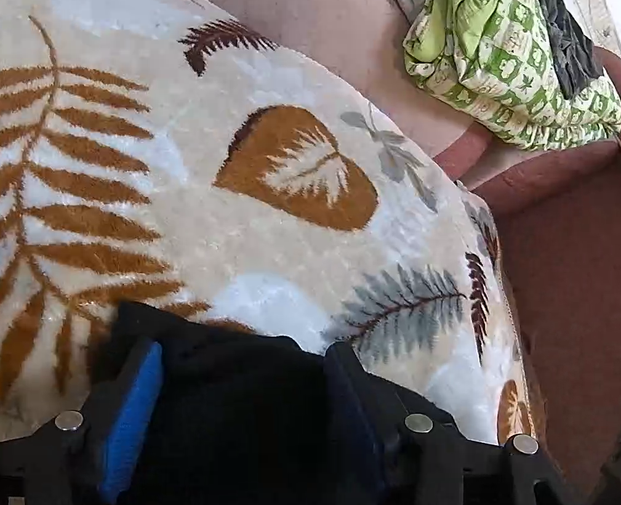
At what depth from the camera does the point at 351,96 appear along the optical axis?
0.41 metres

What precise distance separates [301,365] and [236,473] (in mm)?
45

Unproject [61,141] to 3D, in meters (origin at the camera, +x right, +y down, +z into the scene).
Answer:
(-0.090, -0.042, 0.114)

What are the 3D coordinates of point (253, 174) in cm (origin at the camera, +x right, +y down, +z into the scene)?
(-3.0, -4.1, 19.6)

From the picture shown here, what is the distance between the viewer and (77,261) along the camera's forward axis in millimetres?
102

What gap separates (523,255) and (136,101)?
0.70 metres

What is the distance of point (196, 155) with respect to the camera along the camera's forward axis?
0.17m

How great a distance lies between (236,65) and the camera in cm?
24.6

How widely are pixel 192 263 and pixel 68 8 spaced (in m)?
0.16

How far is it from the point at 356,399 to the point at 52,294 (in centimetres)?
9.1

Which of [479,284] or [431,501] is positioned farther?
[479,284]

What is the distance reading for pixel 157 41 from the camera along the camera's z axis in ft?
0.62

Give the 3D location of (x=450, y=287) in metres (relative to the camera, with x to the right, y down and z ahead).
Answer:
(0.126, 0.031, 0.321)

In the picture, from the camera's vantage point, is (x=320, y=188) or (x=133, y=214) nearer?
(x=133, y=214)

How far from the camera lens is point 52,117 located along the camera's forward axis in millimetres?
114

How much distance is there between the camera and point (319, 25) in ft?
1.22

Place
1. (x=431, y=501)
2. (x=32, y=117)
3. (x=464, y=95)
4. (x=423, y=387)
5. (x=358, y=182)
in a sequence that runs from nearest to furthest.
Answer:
(x=431, y=501) → (x=32, y=117) → (x=423, y=387) → (x=358, y=182) → (x=464, y=95)

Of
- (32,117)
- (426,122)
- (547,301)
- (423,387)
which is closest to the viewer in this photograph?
(32,117)

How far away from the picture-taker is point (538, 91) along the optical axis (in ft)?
1.30

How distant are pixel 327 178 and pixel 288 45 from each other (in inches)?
8.68

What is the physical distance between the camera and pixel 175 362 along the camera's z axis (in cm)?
11.3

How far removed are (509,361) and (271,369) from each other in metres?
0.40

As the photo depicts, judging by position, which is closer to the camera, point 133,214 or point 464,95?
point 133,214
